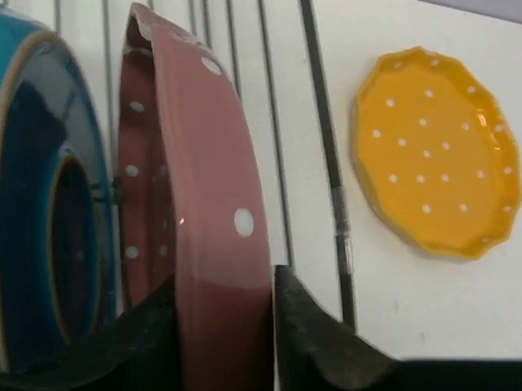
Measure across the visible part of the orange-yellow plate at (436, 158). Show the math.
Actual size ≈ 19.3 cm
Opposite edges: (384, 55), (483, 253)
Size in the image = √((483 − 384)² + (253 − 55)²) = 221 px
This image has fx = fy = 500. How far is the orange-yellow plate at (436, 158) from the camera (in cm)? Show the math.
Depth = focal length × actual size ÷ size in the image = 500 × 19.3 ÷ 221 = 43.7 cm
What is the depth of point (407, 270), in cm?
41.5
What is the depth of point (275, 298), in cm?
11.9
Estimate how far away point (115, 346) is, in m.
0.09
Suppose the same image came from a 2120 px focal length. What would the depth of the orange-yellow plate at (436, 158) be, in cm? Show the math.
Depth = focal length × actual size ÷ size in the image = 2120 × 19.3 ÷ 221 = 185.1 cm
